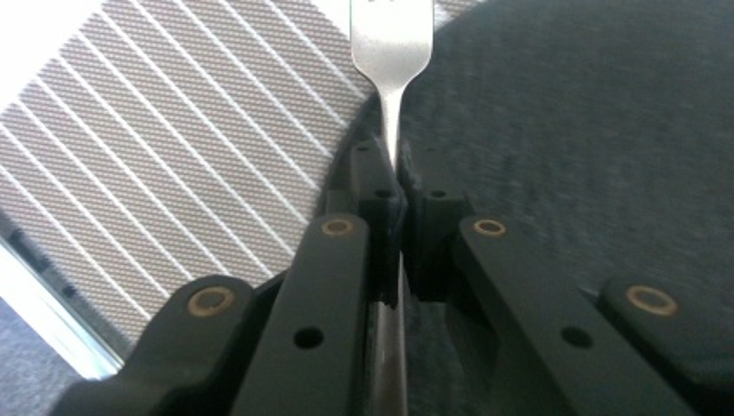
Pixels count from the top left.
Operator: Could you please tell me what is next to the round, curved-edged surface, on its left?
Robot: a striped mat
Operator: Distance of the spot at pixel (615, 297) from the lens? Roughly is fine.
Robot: 63 millimeters
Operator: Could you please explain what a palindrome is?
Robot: A palindrome is a word or phrase that reads the same forwards and backwards.
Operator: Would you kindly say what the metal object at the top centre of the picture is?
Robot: a fork
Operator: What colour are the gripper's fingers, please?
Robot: black
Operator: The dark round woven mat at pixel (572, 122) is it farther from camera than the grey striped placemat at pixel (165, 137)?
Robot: no
